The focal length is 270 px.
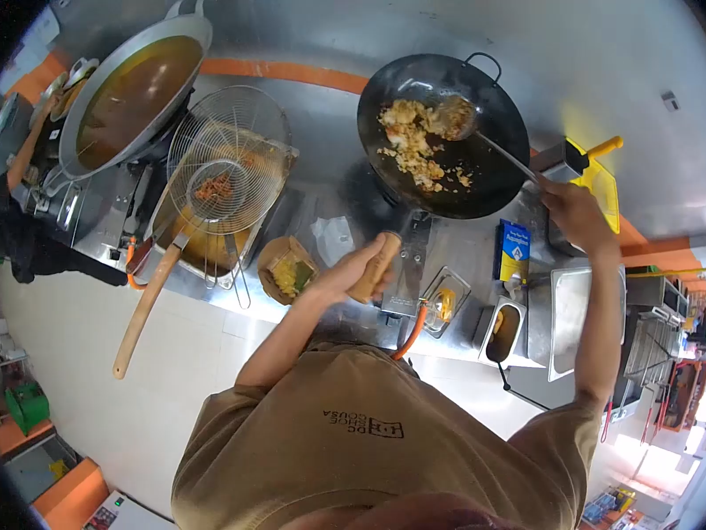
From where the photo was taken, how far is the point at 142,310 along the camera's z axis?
1.395ft

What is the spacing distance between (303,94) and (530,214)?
817 millimetres

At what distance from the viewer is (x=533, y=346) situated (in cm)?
67.9

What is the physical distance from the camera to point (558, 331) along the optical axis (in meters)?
0.721

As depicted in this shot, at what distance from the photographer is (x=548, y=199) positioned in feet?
1.025

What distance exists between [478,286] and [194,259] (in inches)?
29.15

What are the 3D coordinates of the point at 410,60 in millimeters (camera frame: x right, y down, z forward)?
(110, -420, 429)

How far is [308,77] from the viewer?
74.9 centimetres

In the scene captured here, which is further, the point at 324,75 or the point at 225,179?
the point at 324,75

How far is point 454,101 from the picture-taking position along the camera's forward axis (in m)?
0.460

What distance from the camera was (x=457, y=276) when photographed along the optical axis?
0.704 metres

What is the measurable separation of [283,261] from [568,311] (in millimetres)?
937

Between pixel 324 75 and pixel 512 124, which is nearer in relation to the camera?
pixel 512 124

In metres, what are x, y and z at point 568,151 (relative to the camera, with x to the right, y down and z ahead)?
(0.577, -0.312, 0.508)

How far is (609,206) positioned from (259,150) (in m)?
1.124

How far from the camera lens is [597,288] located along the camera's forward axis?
245 millimetres

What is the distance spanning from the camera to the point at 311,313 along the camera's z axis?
41.6 cm

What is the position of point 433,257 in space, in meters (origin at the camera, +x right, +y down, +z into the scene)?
(0.216, -0.022, 0.711)

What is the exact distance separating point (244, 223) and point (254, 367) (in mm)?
292

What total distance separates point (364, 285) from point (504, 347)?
1.578 feet
